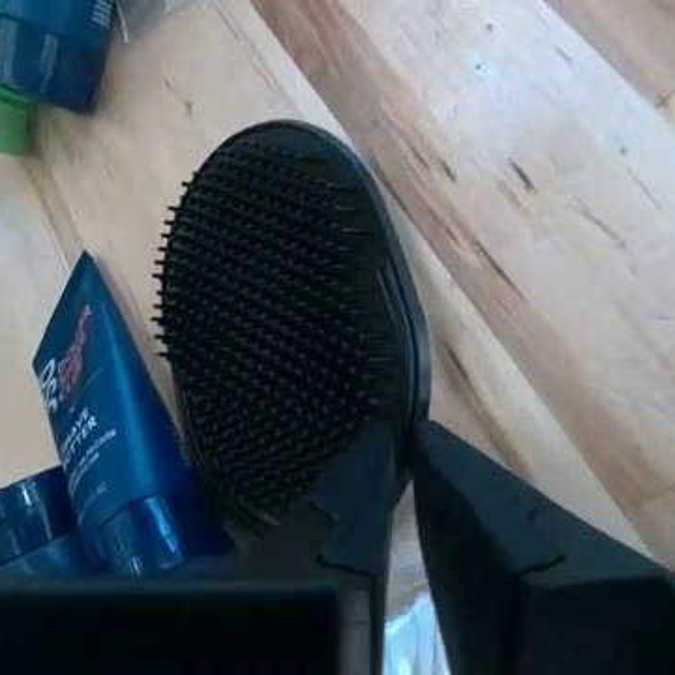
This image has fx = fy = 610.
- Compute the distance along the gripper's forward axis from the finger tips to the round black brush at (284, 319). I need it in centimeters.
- 2.9 centimeters
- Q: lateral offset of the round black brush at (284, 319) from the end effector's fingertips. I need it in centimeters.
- Left: 2.5 centimeters
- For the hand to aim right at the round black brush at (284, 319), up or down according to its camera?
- Up
